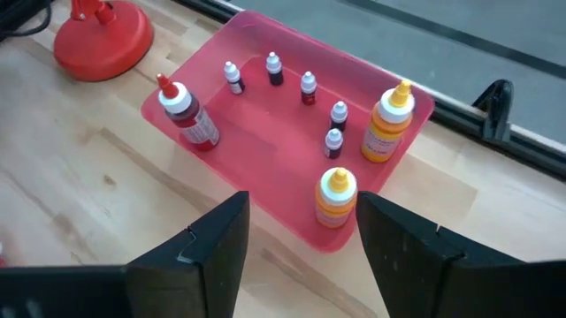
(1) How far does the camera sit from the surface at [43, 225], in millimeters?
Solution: approximately 337 mm
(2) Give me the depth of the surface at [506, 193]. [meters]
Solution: approximately 0.296 m
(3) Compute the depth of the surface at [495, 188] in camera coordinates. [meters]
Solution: approximately 0.299 m
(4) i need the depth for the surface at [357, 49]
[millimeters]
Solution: approximately 1478 mm
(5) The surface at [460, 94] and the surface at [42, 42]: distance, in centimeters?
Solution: approximately 147.7 cm
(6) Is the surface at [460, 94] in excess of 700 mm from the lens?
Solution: yep
